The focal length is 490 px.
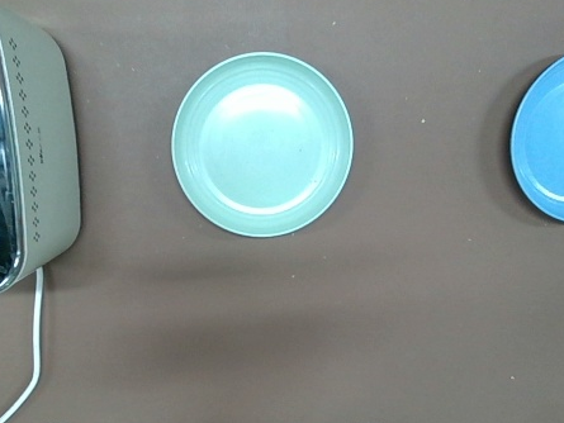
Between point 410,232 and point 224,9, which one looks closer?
point 224,9

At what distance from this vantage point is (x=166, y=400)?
602 millimetres

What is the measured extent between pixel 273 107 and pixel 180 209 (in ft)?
0.517

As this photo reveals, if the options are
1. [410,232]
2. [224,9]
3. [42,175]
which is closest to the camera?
[42,175]

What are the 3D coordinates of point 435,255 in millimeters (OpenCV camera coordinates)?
(187, 54, 612)

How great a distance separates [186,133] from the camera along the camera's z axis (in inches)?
21.48

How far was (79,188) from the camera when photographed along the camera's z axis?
1.775 feet

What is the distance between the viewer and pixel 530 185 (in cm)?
59.1

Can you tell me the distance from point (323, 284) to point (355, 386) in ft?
0.479

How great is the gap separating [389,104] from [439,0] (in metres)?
0.121

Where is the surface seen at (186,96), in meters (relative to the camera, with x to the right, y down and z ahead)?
(-0.102, -0.122, 0.530)

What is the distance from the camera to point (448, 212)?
60.6cm

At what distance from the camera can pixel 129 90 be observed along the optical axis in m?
0.546

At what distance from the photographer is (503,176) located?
605mm

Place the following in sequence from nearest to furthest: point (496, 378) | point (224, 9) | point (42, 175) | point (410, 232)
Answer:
point (42, 175), point (224, 9), point (410, 232), point (496, 378)

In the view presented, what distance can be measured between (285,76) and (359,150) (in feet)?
0.392

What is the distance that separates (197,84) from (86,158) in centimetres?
15.3

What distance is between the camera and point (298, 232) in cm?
59.0

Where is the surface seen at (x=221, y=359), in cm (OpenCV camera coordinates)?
(-7.7, 18.6, 60.2)

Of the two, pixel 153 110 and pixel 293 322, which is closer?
pixel 153 110

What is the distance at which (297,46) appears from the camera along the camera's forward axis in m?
0.560

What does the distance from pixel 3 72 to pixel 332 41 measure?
341 mm

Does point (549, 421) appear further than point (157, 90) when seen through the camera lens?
Yes
